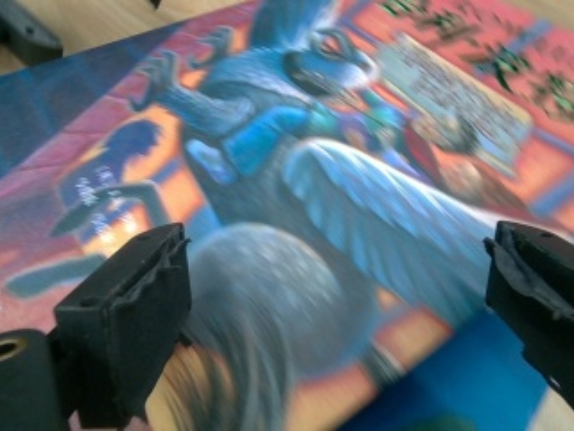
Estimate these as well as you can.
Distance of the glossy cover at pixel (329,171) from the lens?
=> From where the picture was taken, the glossy cover at pixel (329,171) is about 6.0in away.
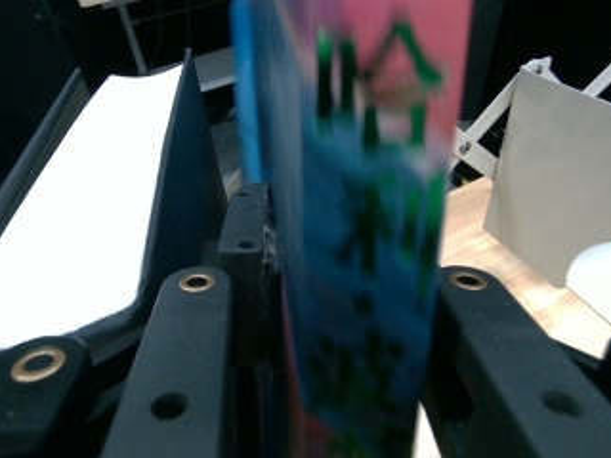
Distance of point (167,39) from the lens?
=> From where the picture was taken, point (167,39) is about 68.0in away.
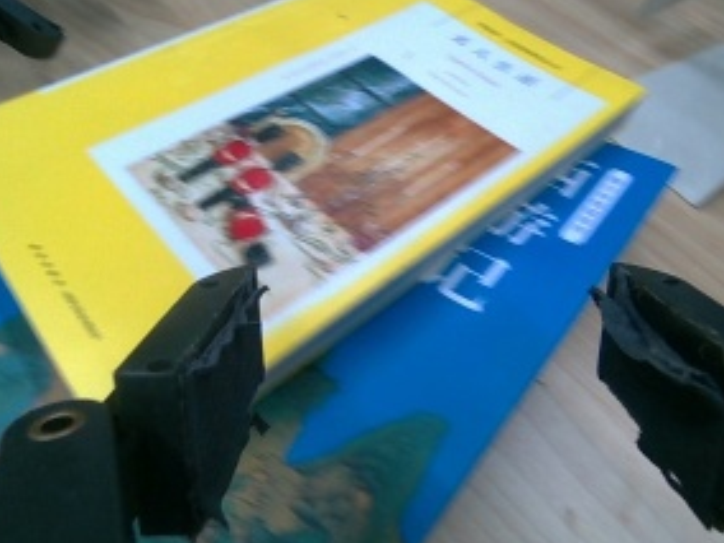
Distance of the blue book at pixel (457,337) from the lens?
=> From where the picture was taken, the blue book at pixel (457,337) is about 6.5in away.
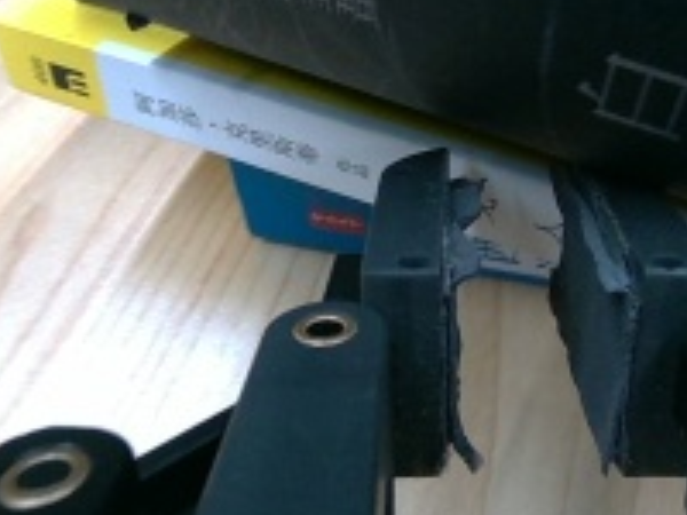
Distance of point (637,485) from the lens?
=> From where the picture was taken, point (637,485) is about 4.9in away.
